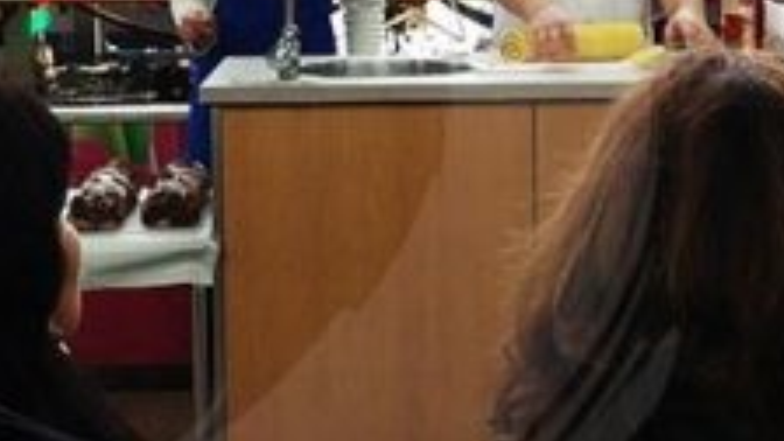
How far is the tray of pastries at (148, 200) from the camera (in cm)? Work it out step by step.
Opposite edges: (68, 197), (210, 197)
True size ≈ 20.1 cm
Apparent size = 210 − 68 = 142 px
Focal length ≈ 1810 px
Depth = focal length × true size / apparent size = 1810 × 20.1 / 142 = 256.2 cm
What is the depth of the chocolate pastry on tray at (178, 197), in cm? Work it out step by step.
Opposite edges: (139, 198), (210, 198)
True size ≈ 10.1 cm
Apparent size = 210 − 139 = 71 px
Depth = focal length × true size / apparent size = 1810 × 10.1 / 71 = 257.5 cm
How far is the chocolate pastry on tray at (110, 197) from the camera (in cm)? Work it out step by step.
Opposite edges: (69, 197), (140, 197)
True size ≈ 10.0 cm
Apparent size = 140 − 69 = 71 px
Depth = focal length × true size / apparent size = 1810 × 10.0 / 71 = 254.9 cm
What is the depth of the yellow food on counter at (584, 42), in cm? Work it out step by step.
Opposite edges: (499, 43), (650, 43)
True size ≈ 23.9 cm
Apparent size = 650 − 499 = 151 px
Depth = focal length × true size / apparent size = 1810 × 23.9 / 151 = 286.5 cm
